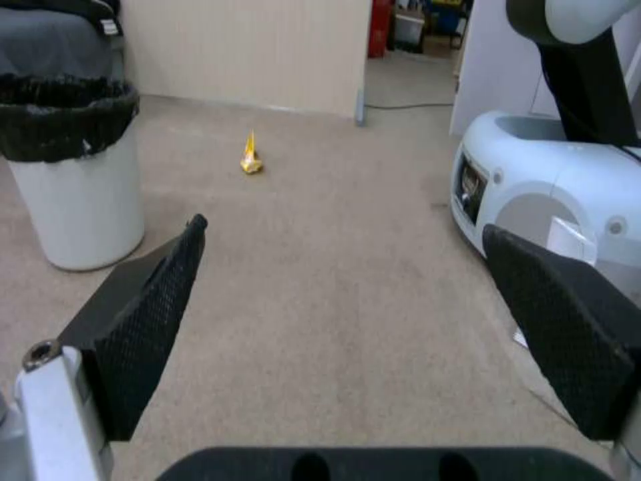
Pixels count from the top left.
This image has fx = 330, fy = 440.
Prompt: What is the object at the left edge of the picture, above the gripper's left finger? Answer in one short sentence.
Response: It is a white trash can with a black bag in it.

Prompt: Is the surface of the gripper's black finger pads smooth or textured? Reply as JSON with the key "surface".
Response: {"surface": "textured"}

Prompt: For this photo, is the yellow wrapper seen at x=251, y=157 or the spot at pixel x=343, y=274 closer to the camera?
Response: spot at pixel x=343, y=274

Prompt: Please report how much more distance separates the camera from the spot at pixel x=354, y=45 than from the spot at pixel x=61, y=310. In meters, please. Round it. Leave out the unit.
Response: 0.95

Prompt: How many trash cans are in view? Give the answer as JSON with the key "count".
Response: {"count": 1}

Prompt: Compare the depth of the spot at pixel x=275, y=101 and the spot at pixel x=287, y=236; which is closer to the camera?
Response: spot at pixel x=287, y=236

